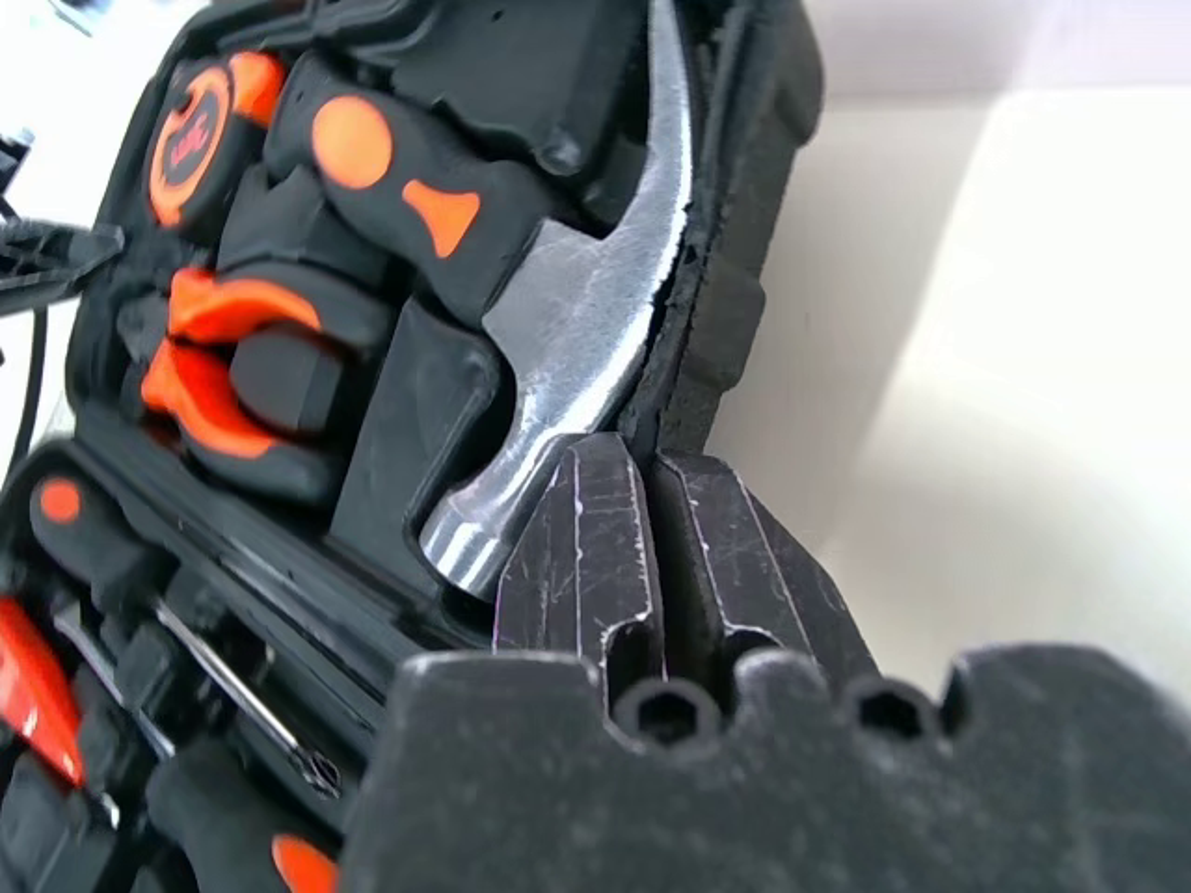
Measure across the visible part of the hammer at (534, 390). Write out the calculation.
Actual size ~ 8.2 cm
Opposite edges: (439, 570), (689, 99)
Size in pixels = sqrt((689 - 439)**2 + (570 - 99)**2) = 533 px
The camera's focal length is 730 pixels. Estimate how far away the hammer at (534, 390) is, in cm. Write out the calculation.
Depth = focal length * actual size / size in pixels = 730 * 8.2 / 533 = 11.2 cm
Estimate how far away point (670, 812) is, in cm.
4.2
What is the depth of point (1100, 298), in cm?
11.2
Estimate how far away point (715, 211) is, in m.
0.10
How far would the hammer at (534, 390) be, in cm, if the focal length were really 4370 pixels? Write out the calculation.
Depth = focal length * actual size / size in pixels = 4370 * 8.2 / 533 = 67.2 cm
